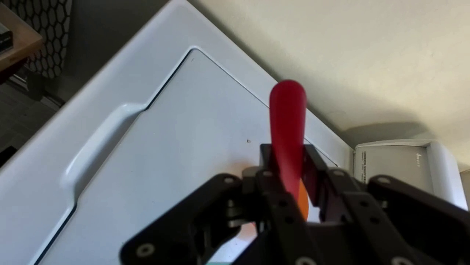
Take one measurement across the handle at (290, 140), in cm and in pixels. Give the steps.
Physical size: about 1.8 cm
Endpoints: (271, 140), (303, 140)
Size in pixels = 303 - 271 = 32 px
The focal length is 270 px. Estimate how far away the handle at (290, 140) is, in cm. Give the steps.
Distance = focal length * physical size / size in pixels = 270 * 1.8 / 32 = 15.2 cm
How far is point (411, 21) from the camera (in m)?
0.508
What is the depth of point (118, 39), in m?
0.726
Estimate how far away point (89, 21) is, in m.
0.705
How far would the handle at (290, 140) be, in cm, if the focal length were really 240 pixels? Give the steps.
Distance = focal length * physical size / size in pixels = 240 * 1.8 / 32 = 13.5 cm
